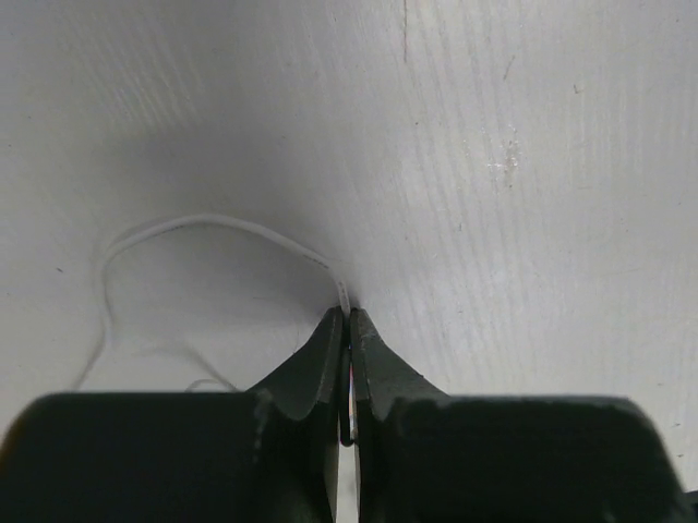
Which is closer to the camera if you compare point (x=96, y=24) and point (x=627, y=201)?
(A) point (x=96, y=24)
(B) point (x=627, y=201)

(A) point (x=96, y=24)

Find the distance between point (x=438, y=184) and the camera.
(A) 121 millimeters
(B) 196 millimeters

(A) 121 millimeters

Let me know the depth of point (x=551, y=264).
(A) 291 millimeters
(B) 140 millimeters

(B) 140 millimeters

